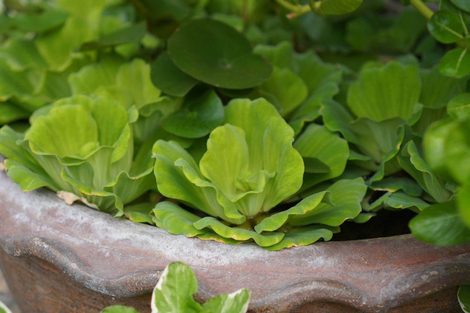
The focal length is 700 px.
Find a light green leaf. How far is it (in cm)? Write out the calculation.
Position in the image: (263, 149)
Endpoints: (251, 101), (281, 200)
Span in the image = √((281 - 251)² + (200 - 101)²) = 103 px
Real span ≈ 6.5 cm
Distance = focal length · real span / span in the image = 700 · 6.5 / 103 = 44.2 cm
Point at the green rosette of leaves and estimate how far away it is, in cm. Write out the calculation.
Position in the image: (248, 184)
Endpoints: (154, 167), (359, 205)
Span in the image = √((359 - 154)² + (205 - 167)²) = 208 px
Real span ≈ 12.9 cm
Distance = focal length · real span / span in the image = 700 · 12.9 / 208 = 43.4 cm
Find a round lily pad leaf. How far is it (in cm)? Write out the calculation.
Position in the image: (216, 55)
Endpoints: (171, 35), (268, 76)
Span in the image = √((268 - 171)² + (76 - 35)²) = 105 px
Real span ≈ 7.7 cm
Distance = focal length · real span / span in the image = 700 · 7.7 / 105 = 51.3 cm
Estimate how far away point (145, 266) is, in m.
0.398
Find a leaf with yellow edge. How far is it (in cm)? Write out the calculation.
Position in the image: (238, 232)
Endpoints: (195, 222), (278, 241)
Span in the image = √((278 - 195)² + (241 - 222)²) = 85 px
Real span ≈ 4.9 cm
Distance = focal length · real span / span in the image = 700 · 4.9 / 85 = 40.4 cm
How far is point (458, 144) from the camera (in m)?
0.308
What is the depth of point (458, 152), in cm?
30.7
